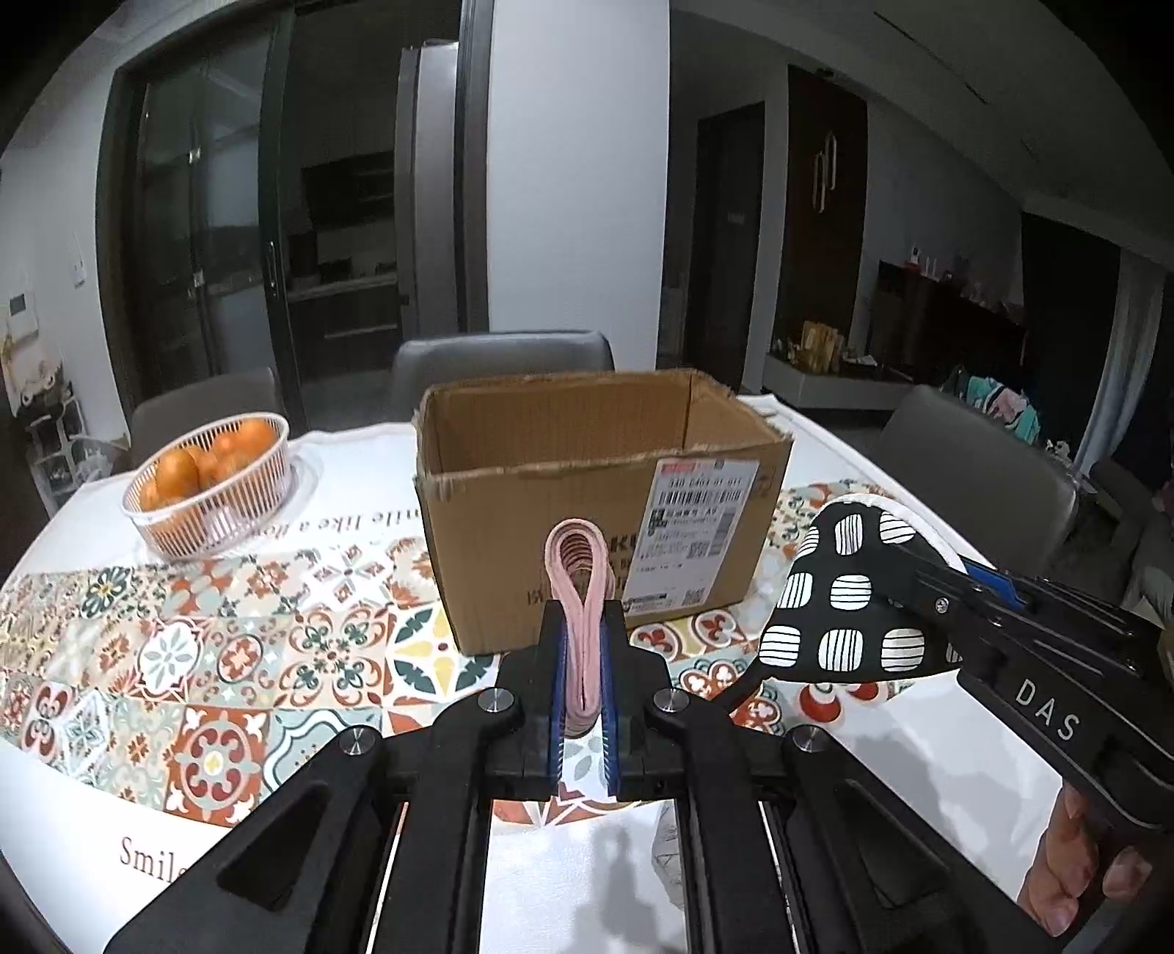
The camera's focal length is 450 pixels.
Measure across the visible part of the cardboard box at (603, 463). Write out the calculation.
Actual span ≈ 20.3 cm
Edge pixels: (588, 374), (632, 625)
Apparent span = √((632 − 588)² + (625 − 374)²) = 255 px
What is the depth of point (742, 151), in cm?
218.9
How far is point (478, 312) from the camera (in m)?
1.327
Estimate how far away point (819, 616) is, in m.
0.151
